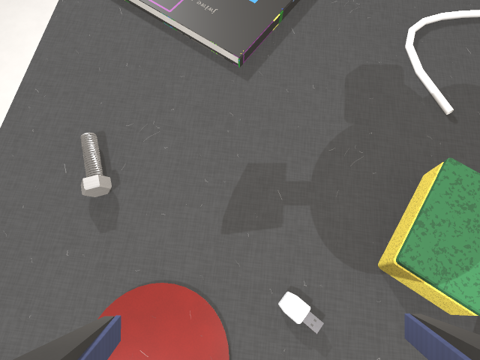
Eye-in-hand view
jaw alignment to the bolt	left: 114 millimetres, then up: 63 millimetres
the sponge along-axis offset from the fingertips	83 millimetres
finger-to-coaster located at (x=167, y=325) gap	114 millimetres
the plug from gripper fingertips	99 millimetres
